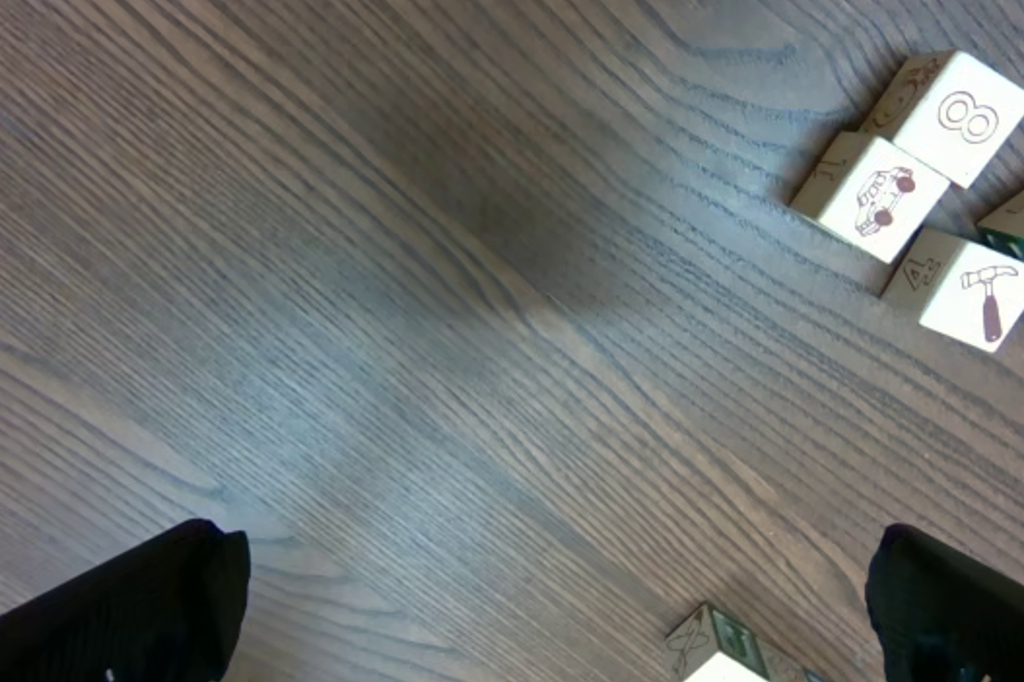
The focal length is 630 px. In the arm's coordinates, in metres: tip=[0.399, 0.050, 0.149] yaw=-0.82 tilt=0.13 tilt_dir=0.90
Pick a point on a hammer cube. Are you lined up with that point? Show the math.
Hammer cube: pixel (964, 286)
Spot straight below the gripper: (542, 292)
Offset right in the image ≈ 0.140 m
Offset up in the image ≈ 0.013 m
Image right, in the arm's axes = (cos(yaw), sin(yaw)) = (cos(-0.82), sin(-0.82)) = (0.682, -0.731)
Image up, in the arm's axes = (-sin(yaw), cos(yaw)) = (0.731, 0.682)
Move = offset right * image right + offset up * image up = 0.140 * (0.682, -0.731) + 0.013 * (0.731, 0.682) = (0.105, -0.093) m
Goal = tip + move = (0.399, 0.050) + (0.105, -0.093) = (0.504, -0.043) m
Length of the move = sqrt(0.105^2 + (-0.093)^2) = 0.140 m
Lined up (within 0.02 m)? 0.140 >= 0.02, so no
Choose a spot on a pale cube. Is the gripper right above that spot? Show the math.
Pale cube: pixel (951, 109)
Spot straight below the gripper: (542, 292)
Offset right in the image ≈ 0.123 m
Offset up in the image ≈ 0.067 m
Image right, in the arm's axes = (cos(yaw), sin(yaw)) = (cos(-0.82), sin(-0.82)) = (0.682, -0.731)
Image up, in the arm's axes = (-sin(yaw), cos(yaw)) = (0.731, 0.682)
Move = offset right * image right + offset up * image up = 0.123 * (0.682, -0.731) + 0.067 * (0.731, 0.682) = (0.133, -0.044) m
Goal = tip + move = (0.399, 0.050) + (0.133, -0.044) = (0.532, 0.006) m
Length of the move = sqrt(0.133^2 + (-0.044)^2) = 0.140 m
Lined up (within 0.02 m)? 0.140 >= 0.02, so no
